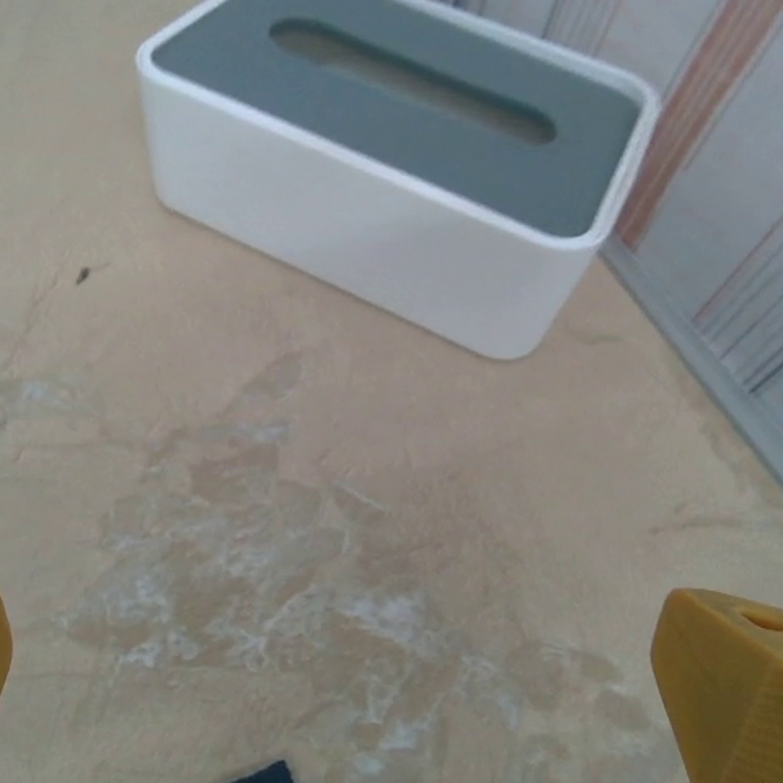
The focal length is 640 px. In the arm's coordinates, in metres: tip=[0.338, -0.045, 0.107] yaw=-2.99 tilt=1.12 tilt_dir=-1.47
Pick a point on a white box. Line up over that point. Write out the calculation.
White box: pixel (395, 163)
Going straight down, the gripper lands at: (305, 739)
Gap right in the picture ≈ 0.023 m
Gap up in the picture ≈ 0.160 m
Picture right, in the arm's axes = (cos(yaw), sin(yaw)) = (cos(-2.99), sin(-2.99)) = (-0.989, -0.151)
Picture up, in the arm's axes = (-sin(yaw), cos(yaw)) = (0.151, -0.989)
Move = gap right * picture right + gap up * picture up = 0.023 * (-0.989, -0.151) + 0.160 * (0.151, -0.989) = (0.001, -0.162) m
Target = tip + move = (0.338, -0.045) + (0.001, -0.162) = (0.339, -0.207) m
Distance to move = sqrt(0.001^2 + (-0.162)^2) = 0.162 m
Lined up before the move (within 0.02 m)? 0.162 >= 0.02, so no
